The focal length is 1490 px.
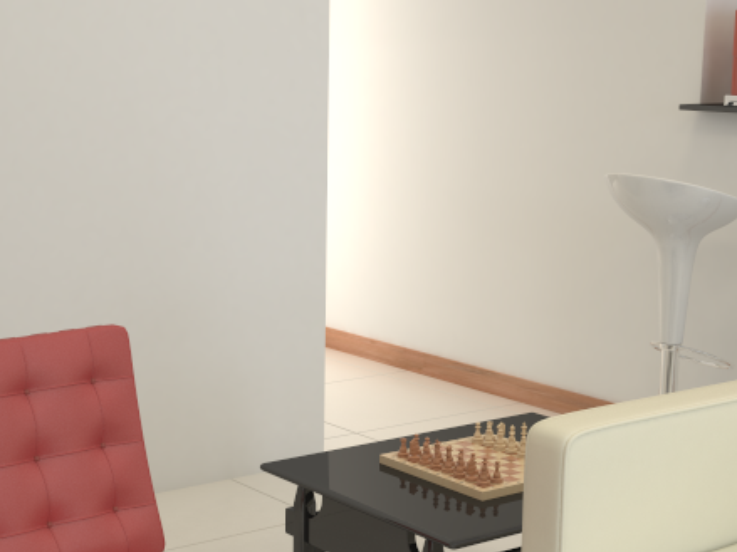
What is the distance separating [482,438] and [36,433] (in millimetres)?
1201

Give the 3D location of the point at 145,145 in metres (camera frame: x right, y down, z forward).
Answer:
(-0.68, -0.40, 4.47)

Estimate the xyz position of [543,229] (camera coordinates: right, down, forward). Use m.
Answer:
(0.67, -0.18, 5.81)

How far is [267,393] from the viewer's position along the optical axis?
4.89 m

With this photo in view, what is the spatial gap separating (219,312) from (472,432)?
1.17 meters

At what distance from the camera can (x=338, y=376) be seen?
6.35 metres

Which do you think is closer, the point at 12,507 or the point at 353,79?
the point at 12,507

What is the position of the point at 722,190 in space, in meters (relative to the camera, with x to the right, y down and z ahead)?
(1.19, -0.29, 5.13)

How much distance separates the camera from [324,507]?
11.3 feet

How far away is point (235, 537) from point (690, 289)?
194 centimetres

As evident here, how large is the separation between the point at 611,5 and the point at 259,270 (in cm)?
168

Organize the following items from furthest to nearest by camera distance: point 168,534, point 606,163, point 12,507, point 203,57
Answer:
1. point 606,163
2. point 203,57
3. point 168,534
4. point 12,507

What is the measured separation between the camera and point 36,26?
4.20 meters

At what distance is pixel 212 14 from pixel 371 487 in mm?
1815

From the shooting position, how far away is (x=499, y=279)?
6.02 meters

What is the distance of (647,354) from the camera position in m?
5.45

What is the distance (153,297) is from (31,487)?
164 centimetres

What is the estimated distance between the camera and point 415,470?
347 centimetres

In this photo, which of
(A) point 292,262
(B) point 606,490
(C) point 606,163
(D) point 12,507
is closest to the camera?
(B) point 606,490

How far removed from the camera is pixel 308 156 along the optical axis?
4.86 meters

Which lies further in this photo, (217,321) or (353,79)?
(353,79)

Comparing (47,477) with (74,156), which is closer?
(47,477)

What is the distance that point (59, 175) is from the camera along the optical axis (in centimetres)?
431
